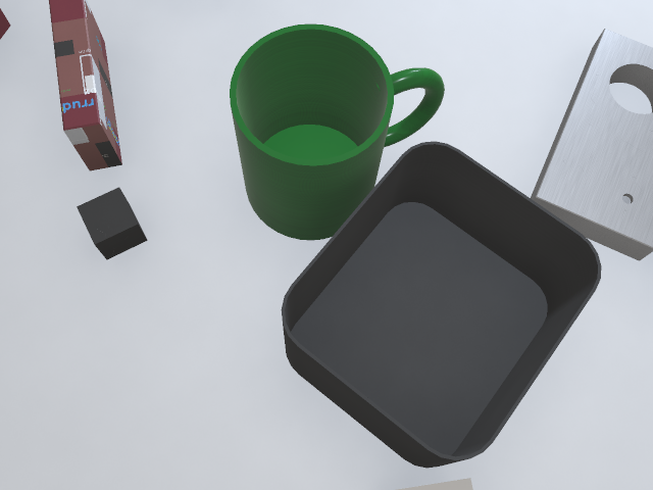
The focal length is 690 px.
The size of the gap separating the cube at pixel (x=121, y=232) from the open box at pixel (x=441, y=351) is 9.4 centimeters.
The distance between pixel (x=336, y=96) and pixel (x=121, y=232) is 13.5 centimeters.
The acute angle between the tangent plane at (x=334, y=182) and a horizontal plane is 90 deg.
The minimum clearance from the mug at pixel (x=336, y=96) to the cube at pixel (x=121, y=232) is 6.1 centimeters.
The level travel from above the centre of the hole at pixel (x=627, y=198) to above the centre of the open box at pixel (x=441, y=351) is 13.4 centimeters.
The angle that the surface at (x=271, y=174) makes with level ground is 90 deg.
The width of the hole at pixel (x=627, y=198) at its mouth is 0.6 centimeters.
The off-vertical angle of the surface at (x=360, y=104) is 0 deg.
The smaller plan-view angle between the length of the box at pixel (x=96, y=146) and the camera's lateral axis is 77 deg.
